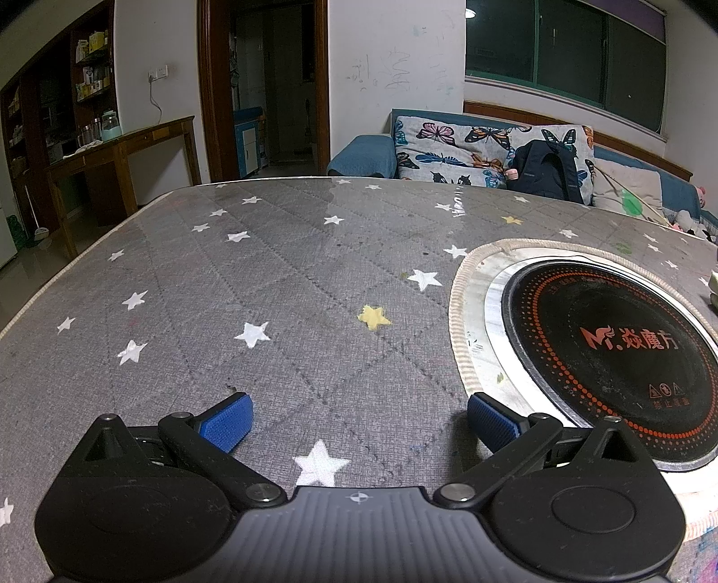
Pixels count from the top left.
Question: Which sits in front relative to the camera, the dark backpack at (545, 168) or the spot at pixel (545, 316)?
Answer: Closer: the spot at pixel (545, 316)

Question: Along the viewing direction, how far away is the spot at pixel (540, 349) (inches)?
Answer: The depth is 7.4 inches.

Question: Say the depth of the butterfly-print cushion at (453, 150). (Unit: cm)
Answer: I'd estimate 142.3 centimeters.

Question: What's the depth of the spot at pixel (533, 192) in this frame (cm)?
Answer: 120.4 centimeters or so.

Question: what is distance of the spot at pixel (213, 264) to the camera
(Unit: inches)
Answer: Its depth is about 10.2 inches.

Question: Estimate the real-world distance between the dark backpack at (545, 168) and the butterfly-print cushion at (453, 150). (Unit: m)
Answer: About 0.455 meters, straight-line.

